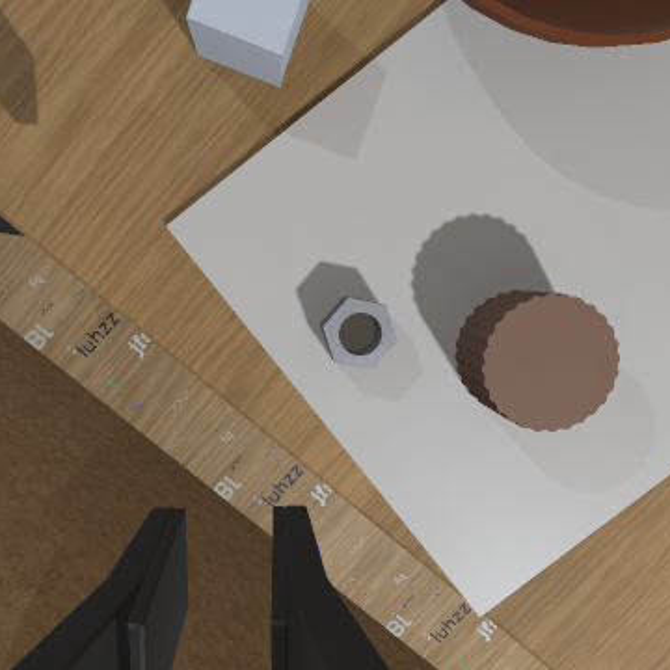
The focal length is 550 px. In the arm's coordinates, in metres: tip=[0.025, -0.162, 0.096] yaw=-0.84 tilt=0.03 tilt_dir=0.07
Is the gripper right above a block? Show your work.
Block: pixel (248, 34)
Going straight down, the gripper lands at: (248, 413)
Gap right in the image ≈ 0.002 m
Gap up in the image ≈ 0.135 m
Image right, in the arm's axes = (cos(yaw), sin(yaw)) = (cos(-0.84), sin(-0.84)) = (0.667, -0.745)
Image up, in the arm's axes = (-sin(yaw), cos(yaw)) = (0.745, 0.667)
Move = gap right * image right + gap up * image up = 0.002 * (0.667, -0.745) + 0.135 * (0.745, 0.667) = (0.102, 0.089) m
Target = tip + move = (0.025, -0.162) + (0.102, 0.089) = (0.127, -0.073) m
Distance to move = sqrt(0.102^2 + 0.089^2) = 0.135 m
Lined up (within 0.02 m)? 0.135 >= 0.02, so no
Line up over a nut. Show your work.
Nut: pixel (375, 347)
Going straight down, the gripper lands at: (248, 413)
Gap right in the image ≈ 0.050 m
Gap up in the image ≈ 0.029 m
Image right, in the arm's axes = (cos(yaw), sin(yaw)) = (cos(-0.84), sin(-0.84)) = (0.667, -0.745)
Image up, in the arm's axes = (-sin(yaw), cos(yaw)) = (0.745, 0.667)
Move = gap right * image right + gap up * image up = 0.050 * (0.667, -0.745) + 0.029 * (0.745, 0.667) = (0.055, -0.018) m
Target = tip + move = (0.025, -0.162) + (0.055, -0.018) = (0.080, -0.180) m
Distance to move = sqrt(0.055^2 + (-0.018)^2) = 0.058 m
Lined up before moving (within 0.02 m)? 0.058 >= 0.02, so no
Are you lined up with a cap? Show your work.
Cap: pixel (538, 358)
Going straight down, the gripper lands at: (248, 413)
Gap right in the image ≈ 0.106 m
Gap up in the image ≈ 0.027 m
Image right, in the arm's axes = (cos(yaw), sin(yaw)) = (cos(-0.84), sin(-0.84)) = (0.667, -0.745)
Image up, in the arm's axes = (-sin(yaw), cos(yaw)) = (0.745, 0.667)
Move = gap right * image right + gap up * image up = 0.106 * (0.667, -0.745) + 0.027 * (0.745, 0.667) = (0.091, -0.061) m
Target = tip + move = (0.025, -0.162) + (0.091, -0.061) = (0.116, -0.223) m
Distance to move = sqrt(0.091^2 + (-0.061)^2) = 0.110 m
Lined up (within 0.02 m)? 0.110 >= 0.02, so no
